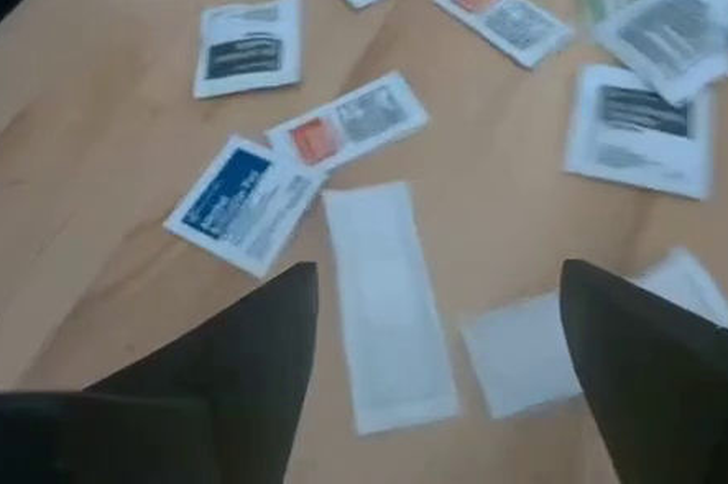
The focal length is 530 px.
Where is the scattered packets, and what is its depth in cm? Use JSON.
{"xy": [390, 304], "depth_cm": 19.2}
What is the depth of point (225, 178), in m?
0.223
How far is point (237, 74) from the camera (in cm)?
24.7
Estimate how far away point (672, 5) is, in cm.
24.0
